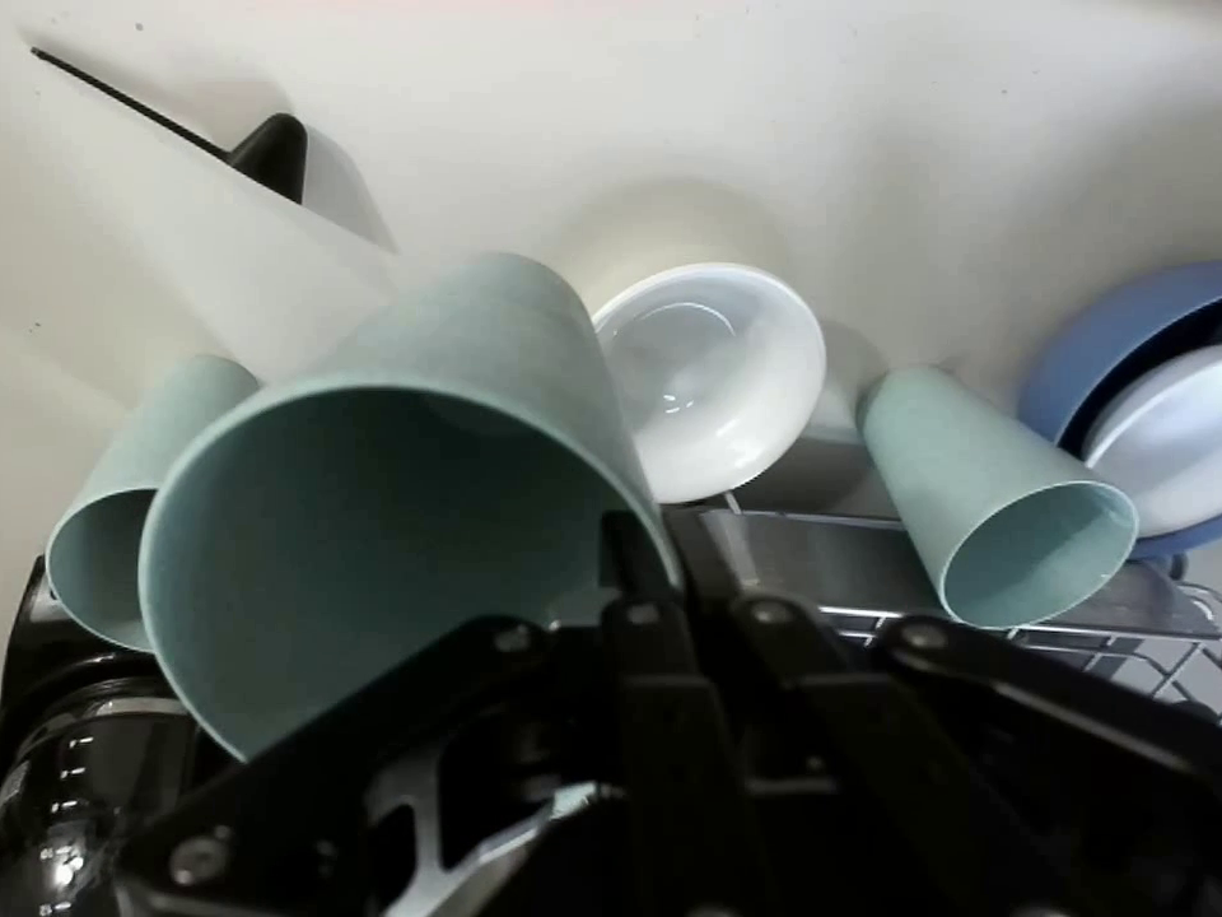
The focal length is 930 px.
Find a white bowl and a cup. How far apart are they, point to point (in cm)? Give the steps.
White bowl: at (709, 329), depth ≈ 47.1 cm
Cup: at (1020, 526), depth ≈ 45.9 cm
Difference in the image plane ≈ 17.9 cm
Depth difference = 47.1 - 45.9 = 1.2 cm
Straight-line distance = sqrt(difference in the image plane^2 + depth difference^2) = sqrt(17.9^2 + 1.2^2) = 17.9 cm
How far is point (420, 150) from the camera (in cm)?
40.5
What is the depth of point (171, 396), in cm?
40.9
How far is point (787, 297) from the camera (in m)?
0.431
